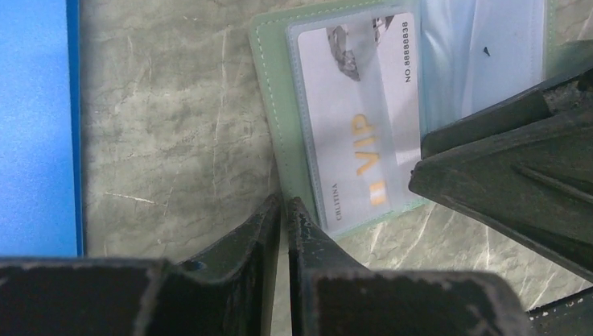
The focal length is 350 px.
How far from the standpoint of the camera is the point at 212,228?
14.7 cm

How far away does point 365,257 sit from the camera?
0.182 meters

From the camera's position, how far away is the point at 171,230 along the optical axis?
0.461ft

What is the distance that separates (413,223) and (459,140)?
53 millimetres

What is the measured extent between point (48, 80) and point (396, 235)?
16.3cm

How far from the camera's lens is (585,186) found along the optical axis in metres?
0.107

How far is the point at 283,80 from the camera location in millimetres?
138

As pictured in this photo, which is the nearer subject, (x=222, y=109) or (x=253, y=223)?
(x=253, y=223)

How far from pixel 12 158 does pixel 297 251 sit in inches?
3.61

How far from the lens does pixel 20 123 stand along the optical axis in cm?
10.2

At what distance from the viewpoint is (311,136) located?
14.8 centimetres

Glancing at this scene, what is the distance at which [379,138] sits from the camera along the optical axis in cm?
15.9

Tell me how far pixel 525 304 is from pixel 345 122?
0.209 metres

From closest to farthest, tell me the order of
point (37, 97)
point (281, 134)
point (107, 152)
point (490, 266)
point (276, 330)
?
point (37, 97) < point (107, 152) < point (281, 134) < point (276, 330) < point (490, 266)

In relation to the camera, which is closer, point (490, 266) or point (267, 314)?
point (267, 314)

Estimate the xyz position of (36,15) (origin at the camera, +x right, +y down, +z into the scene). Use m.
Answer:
(-0.071, -0.042, 0.094)

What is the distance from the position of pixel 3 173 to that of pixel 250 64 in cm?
8.8

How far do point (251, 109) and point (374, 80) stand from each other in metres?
0.055

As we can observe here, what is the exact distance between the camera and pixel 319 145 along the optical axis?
5.92 inches

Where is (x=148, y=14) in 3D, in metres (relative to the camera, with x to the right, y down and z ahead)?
(-0.050, -0.052, 0.116)

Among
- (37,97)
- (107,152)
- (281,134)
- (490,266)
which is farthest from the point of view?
(490,266)

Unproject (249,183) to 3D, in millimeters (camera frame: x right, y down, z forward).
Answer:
(-20, 6, 147)

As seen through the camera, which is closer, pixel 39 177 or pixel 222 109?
pixel 39 177
